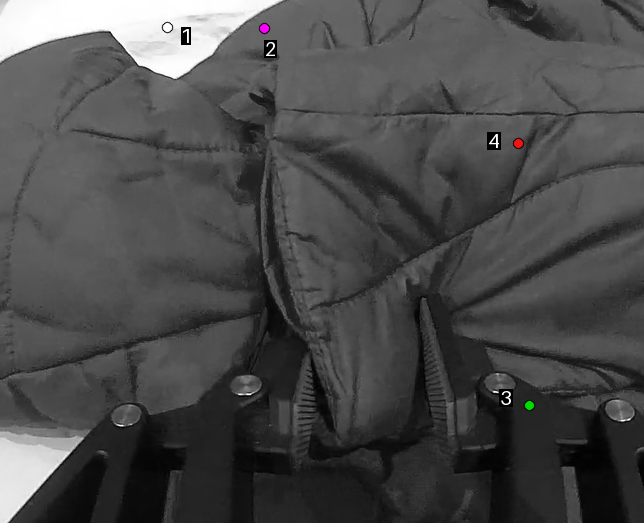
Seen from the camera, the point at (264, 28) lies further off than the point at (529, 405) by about 10 centimeters.
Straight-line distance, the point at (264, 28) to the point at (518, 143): 13 centimeters.
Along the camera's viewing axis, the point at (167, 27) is 20 centimeters out.
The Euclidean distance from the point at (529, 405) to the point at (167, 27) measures 25 centimeters.
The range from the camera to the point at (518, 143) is 11 centimeters.
